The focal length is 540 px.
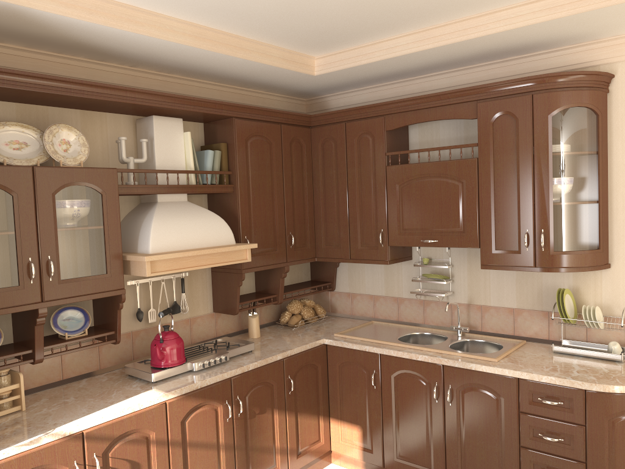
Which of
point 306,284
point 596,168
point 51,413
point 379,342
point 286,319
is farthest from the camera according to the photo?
point 306,284

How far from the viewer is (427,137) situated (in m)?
3.56

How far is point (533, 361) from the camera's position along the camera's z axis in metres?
2.81

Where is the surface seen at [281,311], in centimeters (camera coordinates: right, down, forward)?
(-23, 57, 401)

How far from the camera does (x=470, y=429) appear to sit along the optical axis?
2.87 meters

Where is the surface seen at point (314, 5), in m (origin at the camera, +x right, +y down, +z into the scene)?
(0.01, -1.04, 2.46)

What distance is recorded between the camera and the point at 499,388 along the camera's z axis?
275 centimetres

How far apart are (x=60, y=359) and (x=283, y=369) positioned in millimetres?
1197

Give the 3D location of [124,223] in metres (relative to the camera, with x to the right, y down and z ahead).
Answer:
(-1.03, -0.06, 2.97)

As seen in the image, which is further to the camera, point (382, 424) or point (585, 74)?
point (382, 424)

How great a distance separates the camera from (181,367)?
9.26 feet

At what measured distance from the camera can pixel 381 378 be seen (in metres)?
3.21

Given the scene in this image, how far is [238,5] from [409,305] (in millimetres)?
2235

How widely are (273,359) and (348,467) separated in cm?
95

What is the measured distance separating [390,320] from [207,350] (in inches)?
54.2

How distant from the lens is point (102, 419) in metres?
2.31

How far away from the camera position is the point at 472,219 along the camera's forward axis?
3083 mm

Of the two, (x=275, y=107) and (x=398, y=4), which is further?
(x=275, y=107)

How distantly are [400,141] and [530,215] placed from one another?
104cm

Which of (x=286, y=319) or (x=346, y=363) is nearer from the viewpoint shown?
(x=346, y=363)

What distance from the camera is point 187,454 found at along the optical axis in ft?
8.69

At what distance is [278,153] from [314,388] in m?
1.52

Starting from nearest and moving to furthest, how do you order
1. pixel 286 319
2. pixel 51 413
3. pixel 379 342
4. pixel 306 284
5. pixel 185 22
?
pixel 51 413 < pixel 185 22 < pixel 379 342 < pixel 286 319 < pixel 306 284
